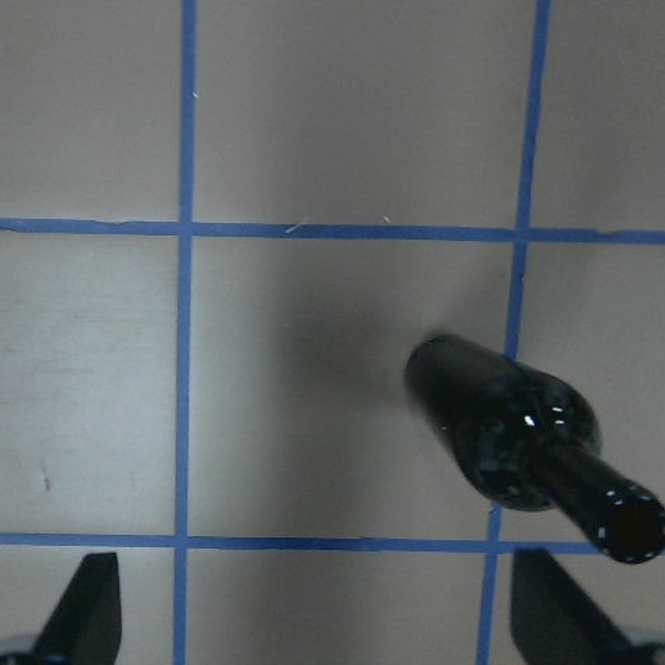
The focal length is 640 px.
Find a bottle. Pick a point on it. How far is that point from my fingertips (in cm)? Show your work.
Where the fingertips would meet: pixel (311, 564), depth: about 16.0 cm
Bottle: pixel (521, 432), depth: about 30.5 cm
Ahead = object depth - fingertip depth = 30.5 - 16.0 = 14.5 cm
Right of the fingertips: about 11.1 cm
Down from the fingertips: about -1.0 cm
Straight-line distance = sqrt(ahead^2 + right^2 + down^2) = sqrt(14.5^2 + 11.1^2 + (-1.0)^2) = 18.3 cm
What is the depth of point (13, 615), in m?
0.505
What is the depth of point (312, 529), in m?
0.494
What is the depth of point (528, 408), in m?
0.313
